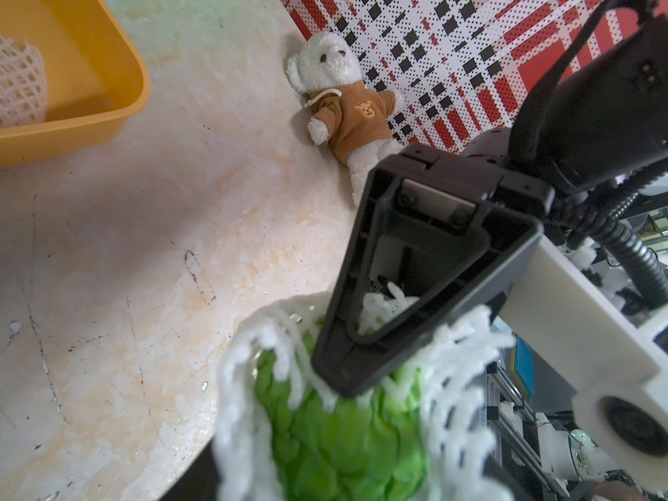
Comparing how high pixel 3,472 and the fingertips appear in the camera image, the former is lower.
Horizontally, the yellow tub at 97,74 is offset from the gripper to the left.
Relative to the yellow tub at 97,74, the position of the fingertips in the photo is lower.
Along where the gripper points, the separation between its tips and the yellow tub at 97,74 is 251mm.
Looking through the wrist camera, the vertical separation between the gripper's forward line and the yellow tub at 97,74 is 106mm up.
